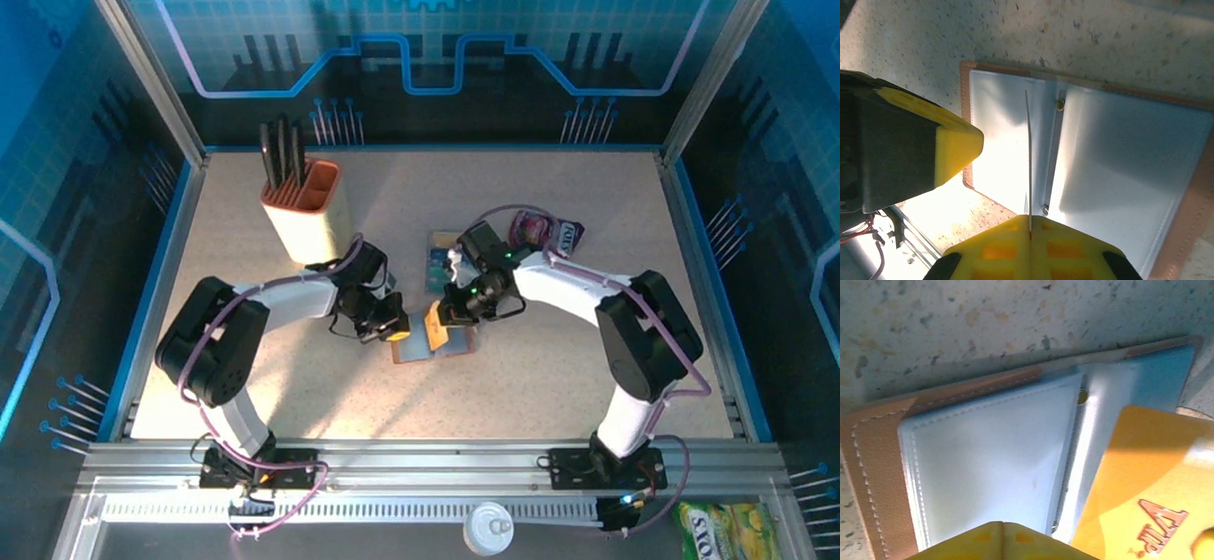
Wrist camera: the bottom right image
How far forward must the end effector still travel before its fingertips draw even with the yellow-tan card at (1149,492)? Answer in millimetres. Approximately 13 millimetres.
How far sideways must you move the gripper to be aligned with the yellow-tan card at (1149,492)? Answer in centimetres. 5.0 centimetres to the right, approximately.
